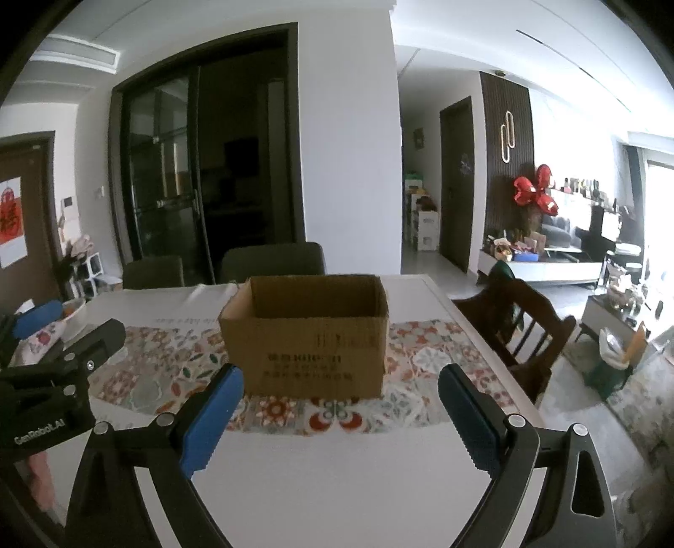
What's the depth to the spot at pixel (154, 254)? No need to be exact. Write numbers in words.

one hundred sixty-eight centimetres

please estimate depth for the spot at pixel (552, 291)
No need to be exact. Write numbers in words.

two hundred fifteen centimetres

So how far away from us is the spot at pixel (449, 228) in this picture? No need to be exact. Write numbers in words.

three hundred twenty-three centimetres

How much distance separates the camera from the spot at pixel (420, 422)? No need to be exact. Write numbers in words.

thirty-three centimetres

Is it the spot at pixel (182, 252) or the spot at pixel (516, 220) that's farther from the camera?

the spot at pixel (516, 220)

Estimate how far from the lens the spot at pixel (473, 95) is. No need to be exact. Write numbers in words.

one hundred ninety-two centimetres

